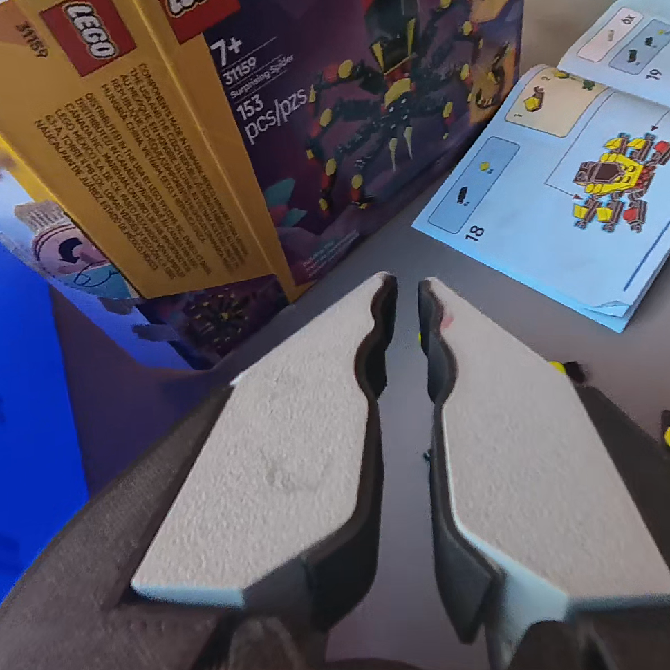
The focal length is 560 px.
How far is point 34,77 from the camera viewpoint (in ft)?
0.445

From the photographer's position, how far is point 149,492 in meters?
0.080

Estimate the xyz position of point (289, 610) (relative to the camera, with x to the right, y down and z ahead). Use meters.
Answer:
(-0.005, 0.033, 0.069)

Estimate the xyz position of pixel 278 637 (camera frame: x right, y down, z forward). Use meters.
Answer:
(-0.005, 0.032, 0.061)

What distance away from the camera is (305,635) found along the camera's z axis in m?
0.074

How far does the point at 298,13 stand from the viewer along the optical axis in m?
0.165

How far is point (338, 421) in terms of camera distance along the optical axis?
0.089m

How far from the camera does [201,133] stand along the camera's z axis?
0.553 ft

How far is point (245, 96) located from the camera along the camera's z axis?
0.558 feet

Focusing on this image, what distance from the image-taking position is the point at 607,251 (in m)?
0.212

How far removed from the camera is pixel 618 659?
0.055 m

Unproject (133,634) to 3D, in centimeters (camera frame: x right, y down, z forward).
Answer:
(-2.1, 3.2, 6.4)
